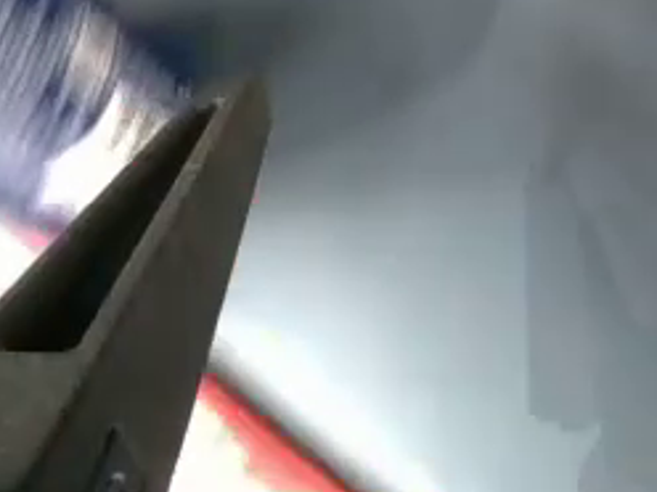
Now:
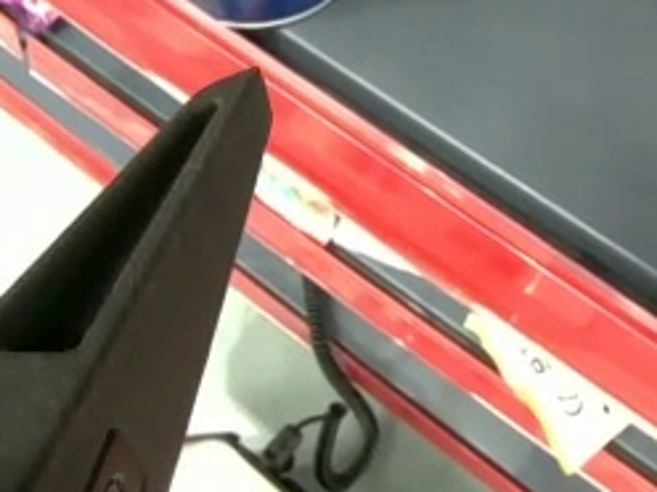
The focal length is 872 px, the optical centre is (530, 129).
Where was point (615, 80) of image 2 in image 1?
[548, 362]
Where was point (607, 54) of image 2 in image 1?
[539, 322]
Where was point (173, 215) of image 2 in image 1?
on the gripper
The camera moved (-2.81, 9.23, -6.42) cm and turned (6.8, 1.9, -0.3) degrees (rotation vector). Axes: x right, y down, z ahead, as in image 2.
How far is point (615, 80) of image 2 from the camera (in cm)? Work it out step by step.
Same point in image 1: (548, 362)
Lens distortion: small
Without the rotation = (548, 362) rotated by (-6.8, -1.9, 0.3) degrees = (518, 477)
Disparity in y = 477 - 80 = 397 px
Pixels from centre = 477 - 129 = 348 px
Depth = (focal length * move down - pixels from centre * move ahead) / disparity = (872 * 9.23 - 348 * (-6.42)) / 397 = (8048.56 - (-2234.16)) / 397 = 10282.72 / 397 = 25.9 cm
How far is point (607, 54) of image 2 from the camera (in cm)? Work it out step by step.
Same point in image 1: (539, 322)
Lens distortion: small
Without the rotation = (539, 322) rotated by (-6.8, -1.9, 0.3) degrees = (509, 434)
Disparity in y = 434 - 54 = 380 px
Pixels from centre = 434 - 129 = 305 px
Depth = (focal length * move down - pixels from centre * move ahead) / disparity = (872 * 9.23 - 305 * (-6.42)) / 380 = (8048.56 - (-1958.1)) / 380 = 10006.66 / 380 = 26.3 cm
